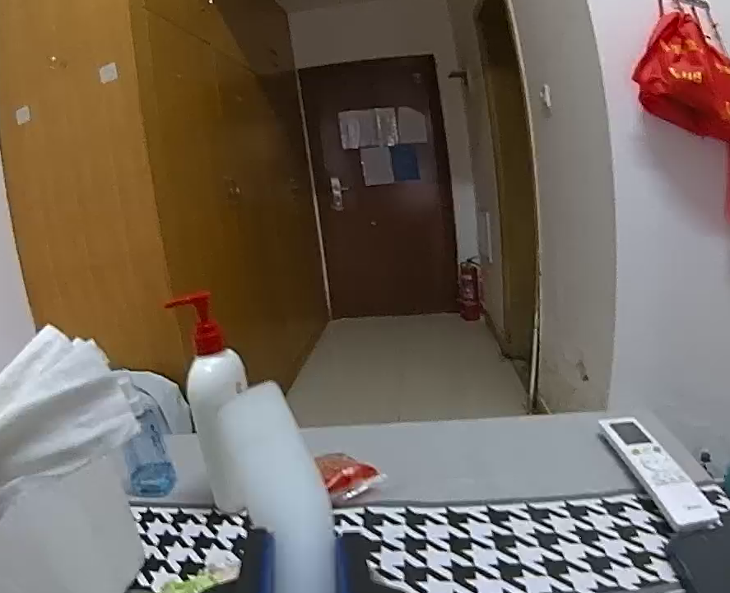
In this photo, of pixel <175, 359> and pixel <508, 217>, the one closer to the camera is pixel <175, 359>.
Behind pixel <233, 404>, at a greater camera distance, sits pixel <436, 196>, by three hundred sixty-eight centimetres.
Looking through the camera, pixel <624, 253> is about one hundred twenty-two centimetres away.
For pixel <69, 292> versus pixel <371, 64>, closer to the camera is pixel <69, 292>.
